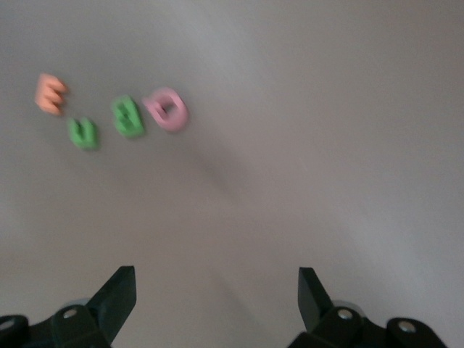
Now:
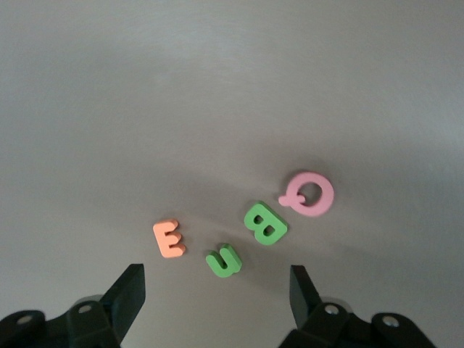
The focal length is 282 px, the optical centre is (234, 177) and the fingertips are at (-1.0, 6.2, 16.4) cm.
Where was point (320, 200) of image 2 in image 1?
[174, 118]
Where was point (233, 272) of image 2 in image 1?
[87, 147]
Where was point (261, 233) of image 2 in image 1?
[120, 123]
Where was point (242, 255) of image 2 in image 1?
[100, 135]
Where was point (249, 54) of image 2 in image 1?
out of view
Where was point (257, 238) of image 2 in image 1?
[116, 125]
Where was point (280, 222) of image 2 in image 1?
[138, 121]
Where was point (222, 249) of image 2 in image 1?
[87, 123]
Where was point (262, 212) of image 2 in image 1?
[129, 105]
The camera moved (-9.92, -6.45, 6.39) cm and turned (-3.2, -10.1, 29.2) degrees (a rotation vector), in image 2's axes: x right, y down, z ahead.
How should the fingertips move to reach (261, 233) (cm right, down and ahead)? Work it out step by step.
In image 1: (120, 123)
Lens distortion: small
Without the rotation = (120, 123) rotated by (3.2, 10.1, -29.2) degrees = (157, 158)
Parallax in x = 157 - 261 = -104 px
Pixels from centre = 157 - 234 = -77 px
Depth = (focal length · move right - pixels from centre · move ahead) / parallax = (282 · (-9.92) - (-77) · 6.39) / (-104) = (-2797.44 - (-492.03)) / (-104) = -2305.41 / (-104) = 22.2 cm
Right of the camera = (x - centre x) · depth / focal length = (261 - 234) · 22.2 / 282 = 2.1 cm
Down from the camera = (y - centre y) · depth / focal length = (233 - 177) · 22.2 / 282 = 4.4 cm
From the fingertips = (right, down, depth) - fingertips = (2.1, 4.4, 22.2) - (-1.0, 6.2, 16.4) = (3.1, -1.8, 5.8) cm
Would closing now pinch that exact spot? no
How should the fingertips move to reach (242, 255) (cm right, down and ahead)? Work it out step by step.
In image 1: (100, 135)
Lens distortion: small
Without the rotation = (100, 135) rotated by (3.2, 10.1, -29.2) degrees = (148, 177)
Parallax in x = 148 - 242 = -94 px
Pixels from centre = 148 - 234 = -86 px
Depth = (focal length · move right - pixels from centre · move ahead) / parallax = (282 · (-9.92) - (-86) · 6.39) / (-94) = (-2797.44 - (-549.54)) / (-94) = -2247.9 / (-94) = 23.9 cm
Right of the camera = (x - centre x) · depth / focal length = (242 - 234) · 23.9 / 282 = 0.7 cm
Down from the camera = (y - centre y) · depth / focal length = (255 - 177) · 23.9 / 282 = 6.6 cm
From the fingertips = (right, down, depth) - fingertips = (0.7, 6.6, 23.9) - (-1.0, 6.2, 16.4) = (1.7, 0.4, 7.5) cm
Would closing now pinch that exact spot? no
